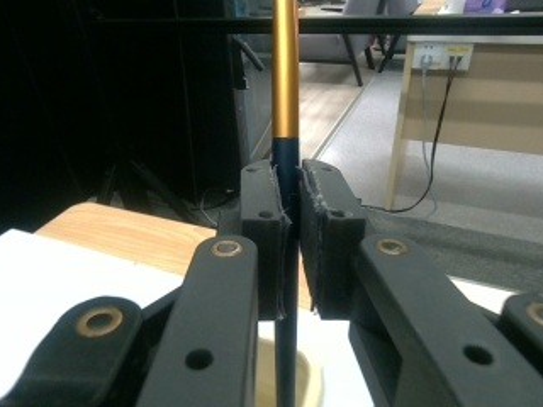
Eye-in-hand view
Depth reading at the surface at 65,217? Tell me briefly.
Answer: The surface at 65,217 lies at roughly 51.1 cm from the camera.
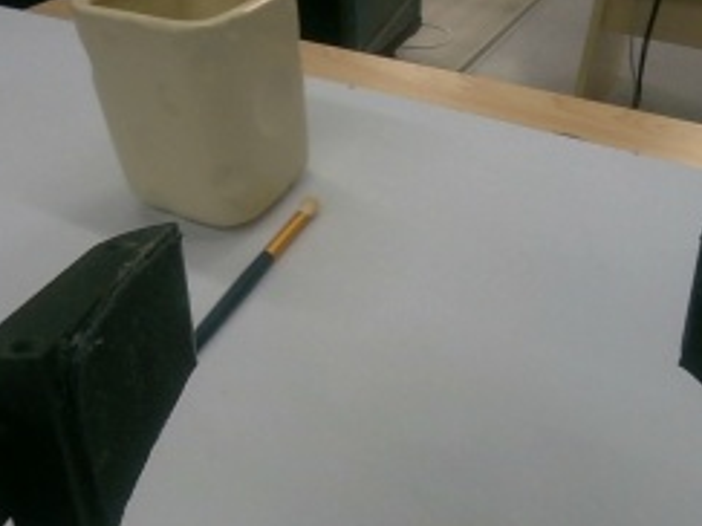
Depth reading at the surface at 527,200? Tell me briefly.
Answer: The surface at 527,200 lies at roughly 34.5 cm from the camera.
